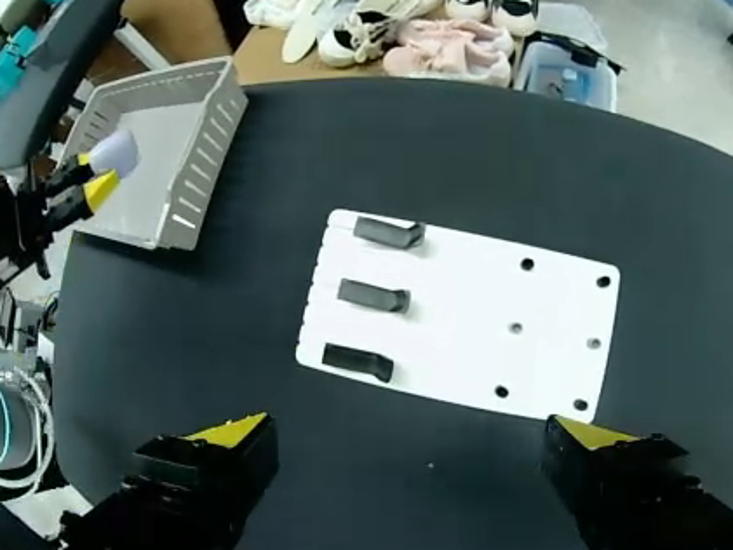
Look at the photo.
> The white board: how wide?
About 158 mm.
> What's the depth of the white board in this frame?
Close to 331 mm.
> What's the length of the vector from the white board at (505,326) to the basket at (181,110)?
I get 538 mm.
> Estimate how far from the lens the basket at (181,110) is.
Its depth is about 430 mm.
